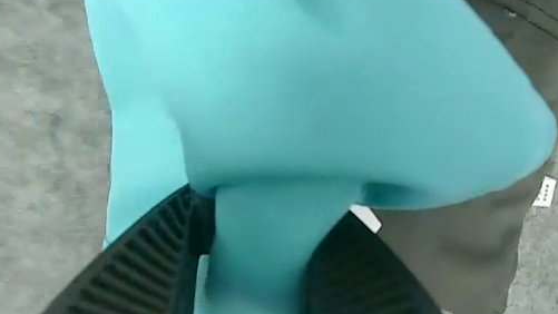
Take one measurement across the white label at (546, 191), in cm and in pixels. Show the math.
Actual size ≈ 1.5 cm
Edges: (541, 206), (552, 179)
Size in the image = √((552 − 541)² + (206 − 179)²) = 29 px
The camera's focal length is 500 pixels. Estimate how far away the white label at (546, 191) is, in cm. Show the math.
Distance = focal length × actual size ÷ size in the image = 500 × 1.5 ÷ 29 = 25.9 cm
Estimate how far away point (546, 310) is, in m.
0.28
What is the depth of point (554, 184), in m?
0.26
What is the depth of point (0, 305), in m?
0.25
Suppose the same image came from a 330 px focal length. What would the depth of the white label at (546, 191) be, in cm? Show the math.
Distance = focal length × actual size ÷ size in the image = 330 × 1.5 ÷ 29 = 17.1 cm
